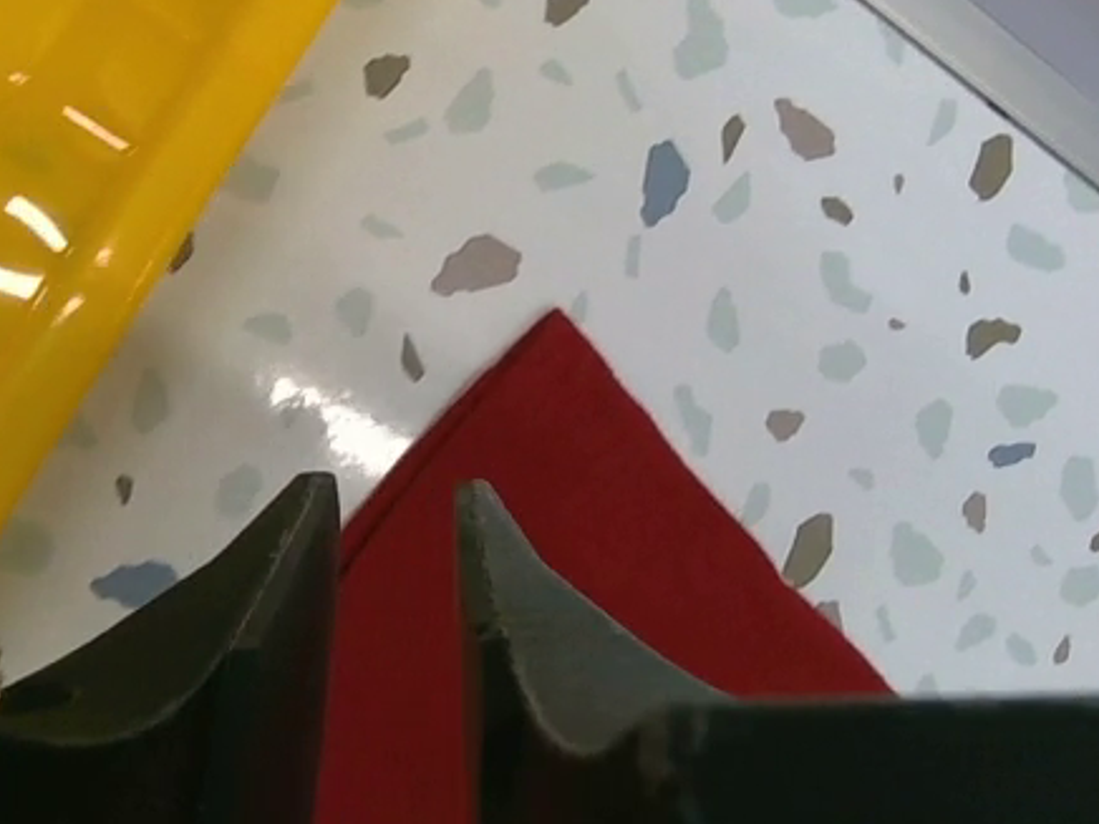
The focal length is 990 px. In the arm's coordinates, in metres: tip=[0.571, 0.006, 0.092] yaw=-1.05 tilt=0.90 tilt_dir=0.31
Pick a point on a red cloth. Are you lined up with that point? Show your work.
Red cloth: pixel (545, 427)
Where the gripper would land, going straight down: (320, 453)
Gap right in the picture ≈ 0.053 m
Gap up in the picture ≈ 0.006 m
Picture right, in the arm's axes = (cos(yaw), sin(yaw)) = (cos(-1.05), sin(-1.05)) = (0.498, -0.867)
Picture up, in the arm's axes = (-sin(yaw), cos(yaw)) = (0.867, 0.498)
Move = gap right * picture right + gap up * picture up = 0.053 * (0.498, -0.867) + 0.006 * (0.867, 0.498) = (0.032, -0.043) m
Target = tip + move = (0.571, 0.006) + (0.032, -0.043) = (0.603, -0.037) m
Length of the move = sqrt(0.032^2 + (-0.043)^2) = 0.054 m
Lined up (within 0.02 m)? 0.054 >= 0.02, so no
